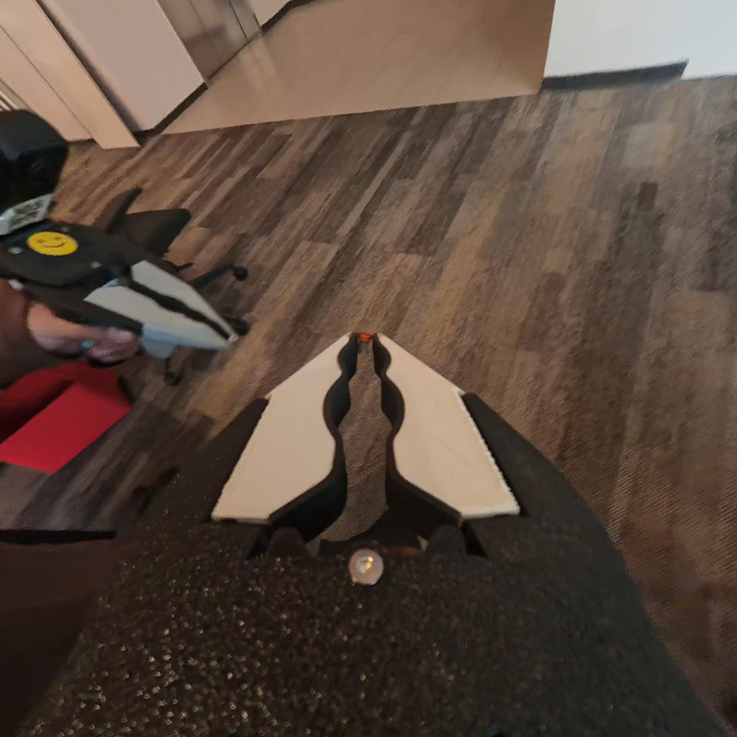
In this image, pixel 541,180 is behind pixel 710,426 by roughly 0.57m.
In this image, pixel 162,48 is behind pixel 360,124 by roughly 1.02m.
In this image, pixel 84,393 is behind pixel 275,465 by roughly 1.18m.
